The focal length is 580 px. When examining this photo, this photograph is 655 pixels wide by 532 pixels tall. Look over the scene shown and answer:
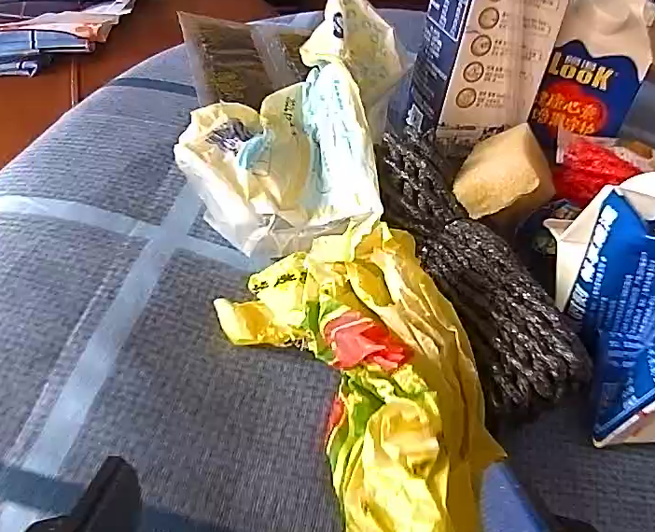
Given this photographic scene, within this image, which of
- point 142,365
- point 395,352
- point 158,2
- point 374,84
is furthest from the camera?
point 158,2

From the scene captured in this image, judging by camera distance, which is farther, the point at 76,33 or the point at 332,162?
the point at 76,33

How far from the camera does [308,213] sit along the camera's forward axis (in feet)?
0.677

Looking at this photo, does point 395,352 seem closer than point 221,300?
Yes

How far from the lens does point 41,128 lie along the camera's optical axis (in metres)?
0.686

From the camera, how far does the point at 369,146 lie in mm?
209

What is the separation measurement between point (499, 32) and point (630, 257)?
5.14 inches

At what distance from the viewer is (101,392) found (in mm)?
154

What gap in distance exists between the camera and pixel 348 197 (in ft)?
0.670

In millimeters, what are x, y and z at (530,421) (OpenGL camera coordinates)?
(63, -47, -165)

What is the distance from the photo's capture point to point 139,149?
23.5 cm

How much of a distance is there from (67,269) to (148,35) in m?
0.742

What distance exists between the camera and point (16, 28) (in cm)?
70.6

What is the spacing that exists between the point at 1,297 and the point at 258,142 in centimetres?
10.5

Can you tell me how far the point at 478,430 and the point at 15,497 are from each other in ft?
0.402

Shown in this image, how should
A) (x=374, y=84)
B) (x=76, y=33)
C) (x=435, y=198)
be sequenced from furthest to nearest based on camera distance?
1. (x=76, y=33)
2. (x=374, y=84)
3. (x=435, y=198)

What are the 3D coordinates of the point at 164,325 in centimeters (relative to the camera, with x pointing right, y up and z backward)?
(-5.2, -1.8, -17.7)

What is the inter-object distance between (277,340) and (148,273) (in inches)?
2.02

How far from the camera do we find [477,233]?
193 millimetres

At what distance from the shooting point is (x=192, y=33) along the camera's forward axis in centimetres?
29.7

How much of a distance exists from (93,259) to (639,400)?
0.607 feet

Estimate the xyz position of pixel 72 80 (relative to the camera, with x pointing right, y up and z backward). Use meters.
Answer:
(-0.354, 0.267, -0.725)

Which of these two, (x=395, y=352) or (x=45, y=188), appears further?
(x=45, y=188)
